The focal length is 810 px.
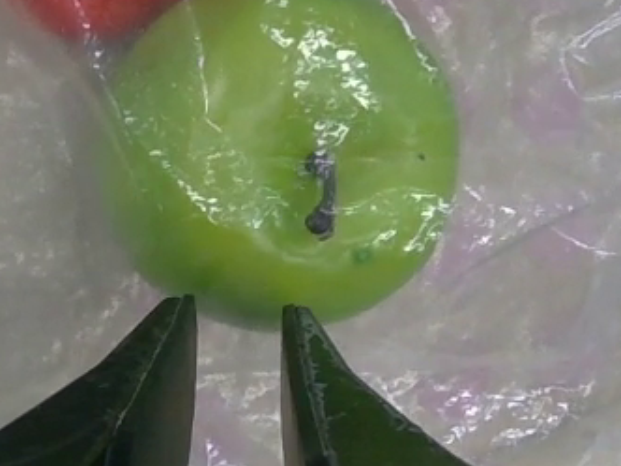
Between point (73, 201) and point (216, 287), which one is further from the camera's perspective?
point (73, 201)

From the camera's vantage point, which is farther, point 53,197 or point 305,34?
point 53,197

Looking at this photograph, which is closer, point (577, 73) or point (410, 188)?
point (410, 188)

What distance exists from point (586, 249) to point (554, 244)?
0.040ft

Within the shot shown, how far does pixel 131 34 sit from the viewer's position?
15.4cm

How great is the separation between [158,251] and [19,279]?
0.239 feet

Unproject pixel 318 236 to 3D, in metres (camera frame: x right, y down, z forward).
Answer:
(0.001, 0.000, 0.147)

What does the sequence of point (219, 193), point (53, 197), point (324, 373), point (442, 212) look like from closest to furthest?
point (324, 373), point (219, 193), point (442, 212), point (53, 197)

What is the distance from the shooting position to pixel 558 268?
257 millimetres

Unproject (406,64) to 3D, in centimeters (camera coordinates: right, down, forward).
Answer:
(1.9, -3.3, 15.7)

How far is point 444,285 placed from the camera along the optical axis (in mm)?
242

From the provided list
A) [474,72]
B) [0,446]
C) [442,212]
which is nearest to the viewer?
[0,446]

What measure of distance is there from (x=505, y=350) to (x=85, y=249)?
0.131 m

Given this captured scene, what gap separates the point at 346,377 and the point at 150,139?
2.33 inches

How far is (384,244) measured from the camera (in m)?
0.154

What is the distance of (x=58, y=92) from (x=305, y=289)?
0.289 ft

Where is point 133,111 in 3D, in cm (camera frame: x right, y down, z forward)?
(-3.2, -2.2, 14.2)

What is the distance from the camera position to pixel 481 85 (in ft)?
0.779

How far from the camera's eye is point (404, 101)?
0.511 ft

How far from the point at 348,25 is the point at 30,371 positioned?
0.120 meters

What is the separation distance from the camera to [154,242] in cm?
14.3

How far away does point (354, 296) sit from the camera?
15.6 cm

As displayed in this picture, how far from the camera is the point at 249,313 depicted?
5.93 inches
